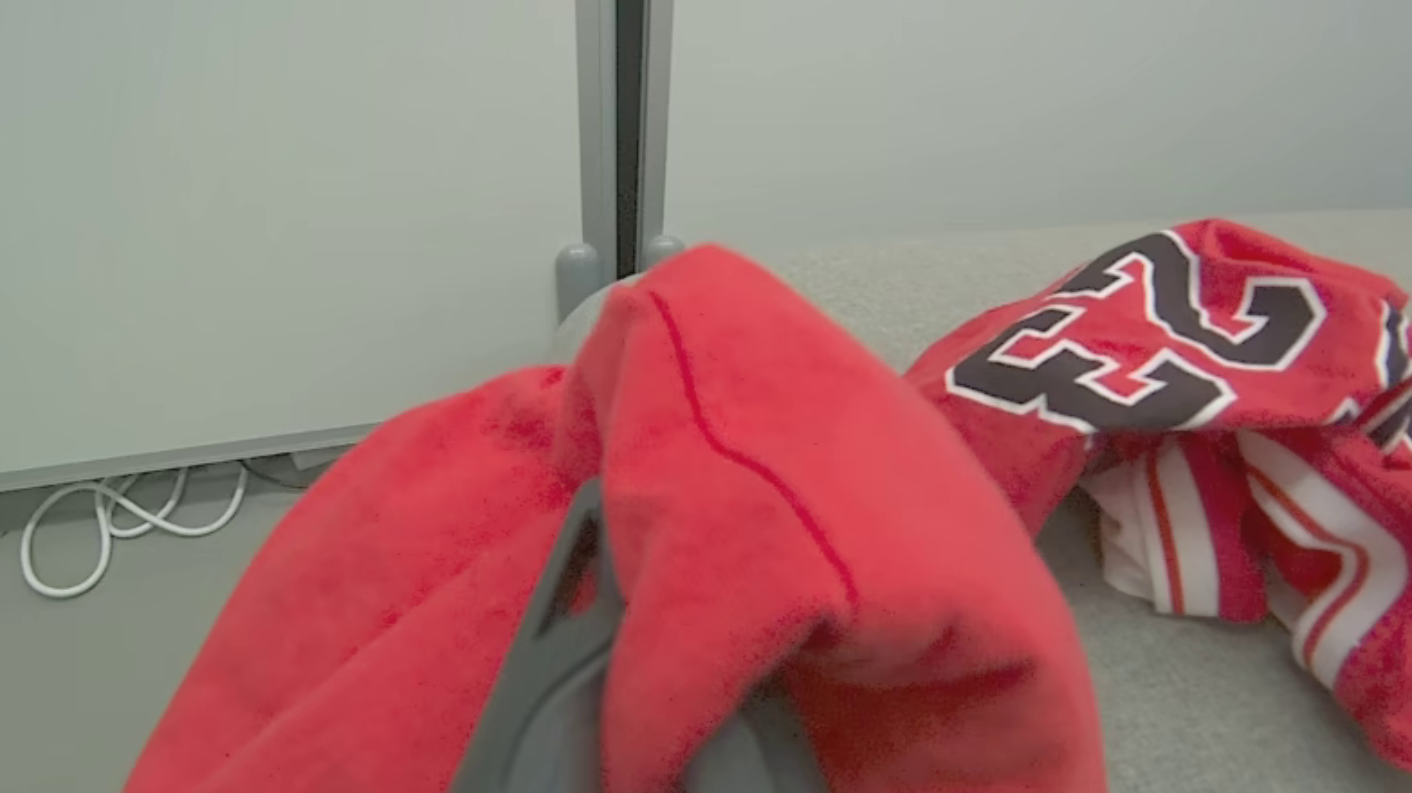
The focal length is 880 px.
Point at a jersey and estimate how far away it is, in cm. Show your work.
Location: (1331, 476)
Endpoints: (1172, 613), (1384, 279)
Size in pixels = sqrt((1384 - 1172)**2 + (613 - 279)**2) = 396 px
Real size ~ 10.7 cm
Depth = focal length * real size / size in pixels = 880 * 10.7 / 396 = 23.8 cm
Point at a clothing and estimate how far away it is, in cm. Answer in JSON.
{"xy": [826, 566], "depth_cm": 6.6}
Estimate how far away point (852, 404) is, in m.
0.080
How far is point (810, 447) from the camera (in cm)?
7.5
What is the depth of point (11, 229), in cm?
65.8
